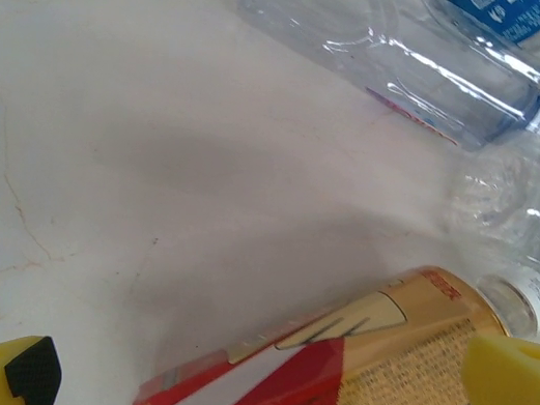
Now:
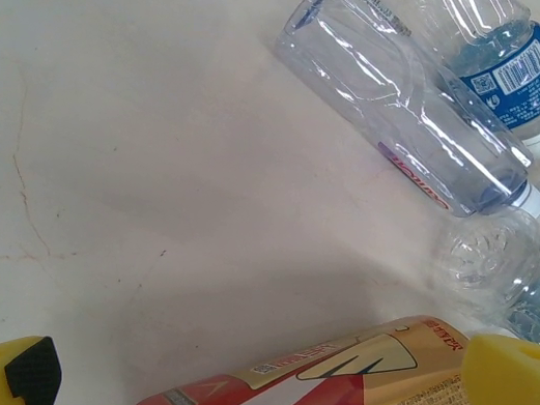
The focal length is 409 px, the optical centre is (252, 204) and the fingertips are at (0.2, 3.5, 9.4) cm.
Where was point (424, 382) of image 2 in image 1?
[413, 337]
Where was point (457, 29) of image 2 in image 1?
out of view
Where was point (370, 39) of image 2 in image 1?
out of view
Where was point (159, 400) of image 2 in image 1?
[156, 381]
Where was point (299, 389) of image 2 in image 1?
[275, 359]
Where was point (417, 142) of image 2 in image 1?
[407, 80]
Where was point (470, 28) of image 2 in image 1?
out of view
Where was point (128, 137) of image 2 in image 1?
[105, 135]
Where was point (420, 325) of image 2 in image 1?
[417, 276]
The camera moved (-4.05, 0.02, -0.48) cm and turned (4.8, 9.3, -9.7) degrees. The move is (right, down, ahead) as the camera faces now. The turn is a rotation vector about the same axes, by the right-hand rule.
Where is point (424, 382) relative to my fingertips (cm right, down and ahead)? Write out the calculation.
Match in image 1: (413, 337)
Lens distortion: small
With the camera's turn undone = (413, 337) rotated by (-4.8, -9.3, 9.7) degrees = (318, 389)
Parallax in x = 318 - 424 = -106 px
Pixels from centre = 318 - 252 = 66 px
Depth = (focal length · move right - pixels from centre · move ahead) / parallax = (409 · (-4.05) - 66 · (-0.48)) / (-106) = (-1656.45 - (-31.68)) / (-106) = -1624.77 / (-106) = 15.3 cm
Right of the camera = (x - centre x) · depth / focal length = (424 - 252) · 15.3 / 409 = 6.4 cm
Down from the camera = (y - centre y) · depth / focal length = (382 - 204) · 15.3 / 409 = 6.7 cm
From the fingertips = (right, down, depth) - fingertips = (6.4, 6.7, 15.3) - (0.2, 3.5, 9.4) = (6.2, 3.2, 5.9) cm
Between the fingers? no
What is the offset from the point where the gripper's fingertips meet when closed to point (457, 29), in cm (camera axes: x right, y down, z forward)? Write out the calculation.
Match in image 1: out of view, so can't triangulate
Estimated depth ≈ 24.2 cm
Right of the camera ≈ 12.3 cm
Down from the camera ≈ -10.5 cm
From the fingertips = (right, down, depth) - fingertips = (12.3, -10.5, 24.2) - (0.2, 3.5, 9.4) = (12.1, -14.0, 14.8) cm
Between the fingers? no
